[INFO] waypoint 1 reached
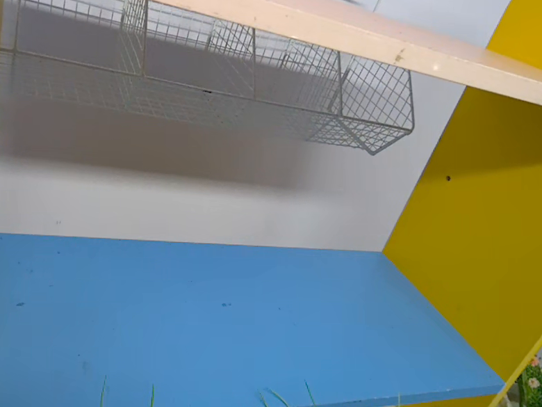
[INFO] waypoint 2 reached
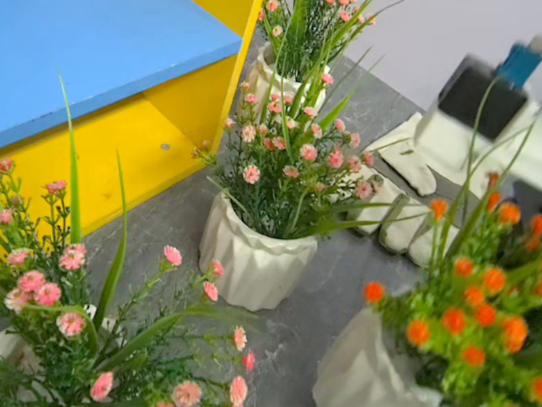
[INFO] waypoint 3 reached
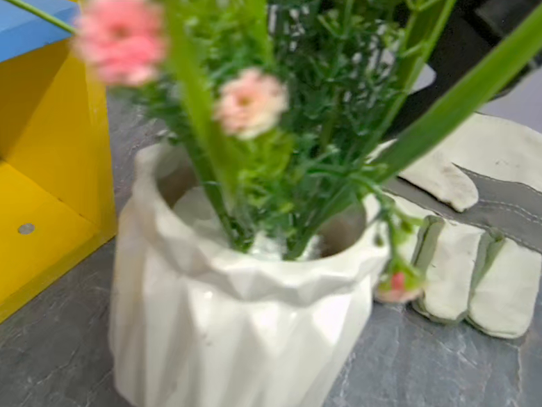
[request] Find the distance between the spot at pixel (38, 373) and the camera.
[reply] 22.2 centimetres.
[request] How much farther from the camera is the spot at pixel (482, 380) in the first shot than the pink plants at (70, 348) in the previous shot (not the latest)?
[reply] 30.8 centimetres.
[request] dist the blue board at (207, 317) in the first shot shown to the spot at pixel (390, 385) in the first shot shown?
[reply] 17.2 centimetres.
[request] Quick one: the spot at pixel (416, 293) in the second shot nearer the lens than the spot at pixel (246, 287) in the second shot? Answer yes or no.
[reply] Yes.
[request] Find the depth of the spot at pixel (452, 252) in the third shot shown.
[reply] 32.0 centimetres.
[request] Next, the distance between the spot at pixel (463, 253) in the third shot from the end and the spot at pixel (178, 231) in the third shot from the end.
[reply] 39.5 centimetres.
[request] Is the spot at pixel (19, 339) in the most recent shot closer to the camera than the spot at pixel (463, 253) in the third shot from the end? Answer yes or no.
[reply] Yes.
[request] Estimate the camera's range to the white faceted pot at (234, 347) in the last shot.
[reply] 13.1 centimetres.
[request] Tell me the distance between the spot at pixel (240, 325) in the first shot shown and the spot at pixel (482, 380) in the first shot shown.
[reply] 24.7 centimetres.
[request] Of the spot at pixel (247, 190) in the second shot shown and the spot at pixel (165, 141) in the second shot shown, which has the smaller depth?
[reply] The spot at pixel (247, 190) in the second shot shown.
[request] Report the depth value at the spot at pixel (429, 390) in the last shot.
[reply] 25.7 centimetres.
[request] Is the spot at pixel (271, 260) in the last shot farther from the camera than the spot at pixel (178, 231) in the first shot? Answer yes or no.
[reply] No.
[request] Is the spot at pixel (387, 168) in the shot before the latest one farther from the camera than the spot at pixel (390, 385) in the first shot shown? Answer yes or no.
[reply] Yes.
